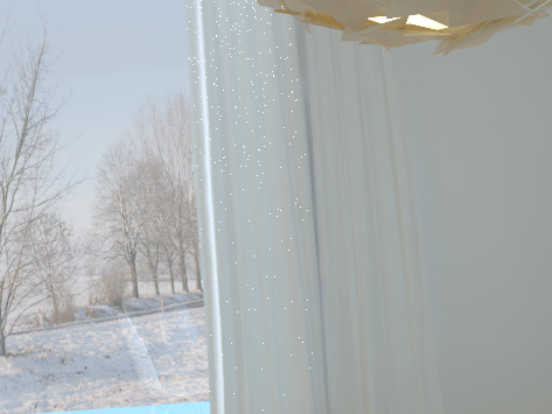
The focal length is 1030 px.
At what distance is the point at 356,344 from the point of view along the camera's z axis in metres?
3.51

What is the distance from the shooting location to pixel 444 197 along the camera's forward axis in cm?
362

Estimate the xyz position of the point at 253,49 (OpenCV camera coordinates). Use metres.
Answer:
(-0.08, -0.53, 3.52)

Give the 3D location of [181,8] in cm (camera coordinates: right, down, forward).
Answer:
(-34, -70, 367)

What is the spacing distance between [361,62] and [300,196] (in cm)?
50

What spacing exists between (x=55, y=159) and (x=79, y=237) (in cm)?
29

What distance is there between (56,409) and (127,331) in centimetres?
39

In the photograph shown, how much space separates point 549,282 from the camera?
363 centimetres

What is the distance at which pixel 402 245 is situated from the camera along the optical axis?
11.6 ft

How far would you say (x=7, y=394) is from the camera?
3.65 m

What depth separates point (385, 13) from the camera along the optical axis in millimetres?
1238

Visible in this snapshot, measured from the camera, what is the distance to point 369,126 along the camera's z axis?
3.55 meters

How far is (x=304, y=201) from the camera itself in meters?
3.49

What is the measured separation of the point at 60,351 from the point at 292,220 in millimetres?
973

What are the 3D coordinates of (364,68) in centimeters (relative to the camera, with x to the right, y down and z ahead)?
(29, -47, 355)

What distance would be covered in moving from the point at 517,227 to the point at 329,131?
724mm

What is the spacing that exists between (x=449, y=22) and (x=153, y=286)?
8.40ft

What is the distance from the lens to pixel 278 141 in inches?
138
